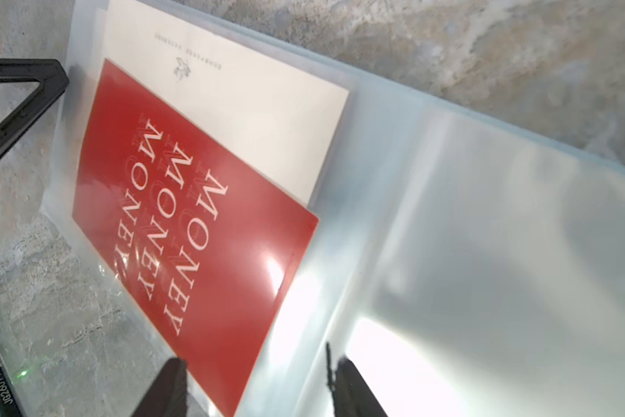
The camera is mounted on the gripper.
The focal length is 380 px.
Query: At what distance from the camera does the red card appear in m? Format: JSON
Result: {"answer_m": 0.158}
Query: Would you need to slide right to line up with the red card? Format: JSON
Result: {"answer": false}
